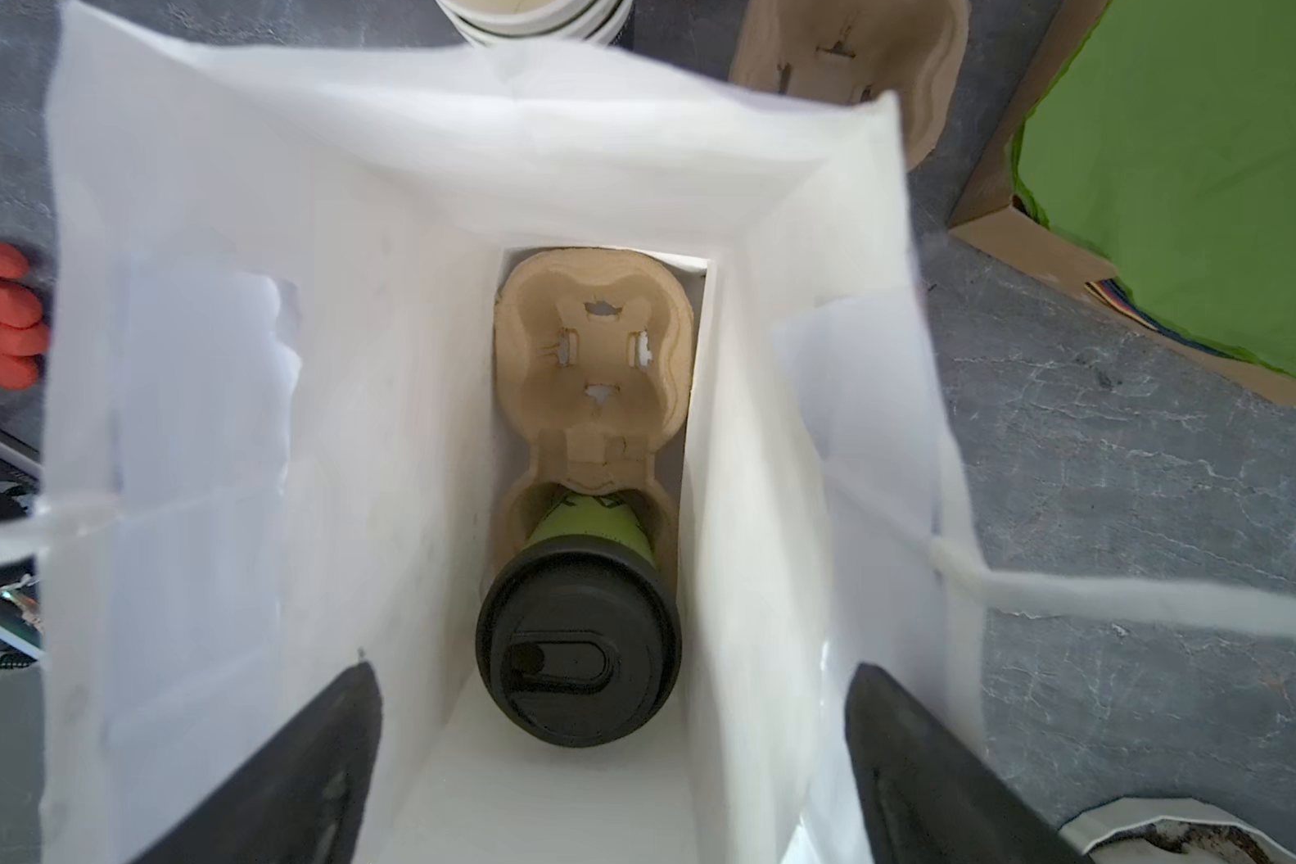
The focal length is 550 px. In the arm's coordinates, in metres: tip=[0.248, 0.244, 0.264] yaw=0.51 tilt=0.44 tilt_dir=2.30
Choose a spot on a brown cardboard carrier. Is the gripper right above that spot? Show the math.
Brown cardboard carrier: at (595, 336)
Where the gripper would land: (644, 463)
Error right in the picture ≈ -0.030 m
Error up in the picture ≈ 0.067 m
Picture right, in the arm's axes = (cos(yaw), sin(yaw)) = (cos(0.51), sin(0.51)) = (0.873, 0.488)
Picture up, in the arm's axes = (-sin(yaw), cos(yaw)) = (-0.488, 0.873)
Move = error right · picture right + error up · picture up = -0.030 · (0.873, 0.488) + 0.067 · (-0.488, 0.873) = (-0.059, 0.044) m
New position = tip + move = (0.248, 0.244) + (-0.059, 0.044) = (0.189, 0.288) m
Distance to move = √((-0.059)² + 0.044²) = 0.074 m
Lined up (within 0.02 m)? 0.074 ≥ 0.02, so no
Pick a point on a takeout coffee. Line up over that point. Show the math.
Takeout coffee: at (579, 660)
Where the gripper would land: (644, 463)
Error right in the picture ≈ -0.025 m
Error up in the picture ≈ -0.063 m
Picture right, in the arm's axes = (cos(yaw), sin(yaw)) = (cos(0.51), sin(0.51)) = (0.873, 0.488)
Picture up, in the arm's axes = (-sin(yaw), cos(yaw)) = (-0.488, 0.873)
Move = error right · picture right + error up · picture up = -0.025 · (0.873, 0.488) + (-0.063) · (-0.488, 0.873) = (0.009, -0.067) m
New position = tip + move = (0.248, 0.244) + (0.009, -0.067) = (0.257, 0.177) m
Distance to move = √(0.009² + (-0.067)²) = 0.068 m
Lined up already (within 0.02 m)? 0.068 ≥ 0.02, so no
